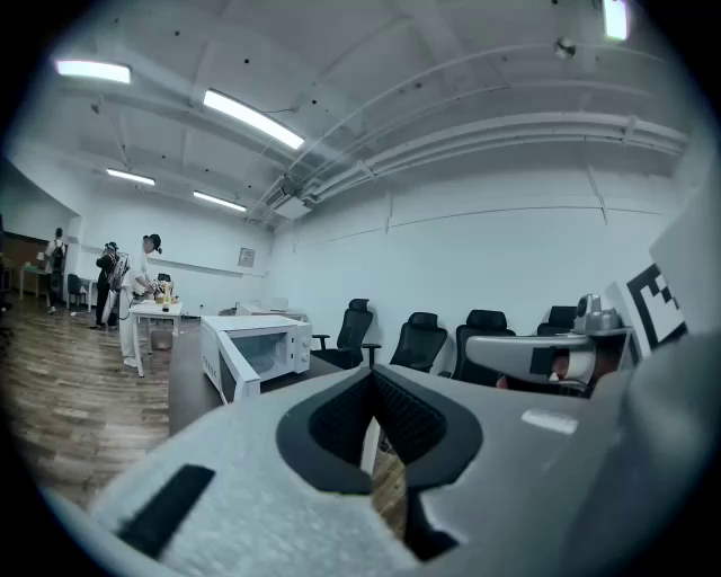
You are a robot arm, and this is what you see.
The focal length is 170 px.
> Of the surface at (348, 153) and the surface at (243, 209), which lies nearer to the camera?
surface at (348, 153)
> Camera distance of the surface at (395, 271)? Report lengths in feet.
6.9
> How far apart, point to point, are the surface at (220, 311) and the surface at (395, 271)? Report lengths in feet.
15.7
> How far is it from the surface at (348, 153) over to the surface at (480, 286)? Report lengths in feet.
8.0
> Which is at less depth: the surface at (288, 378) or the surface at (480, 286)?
surface at (288, 378)
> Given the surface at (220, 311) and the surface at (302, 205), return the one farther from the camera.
surface at (220, 311)
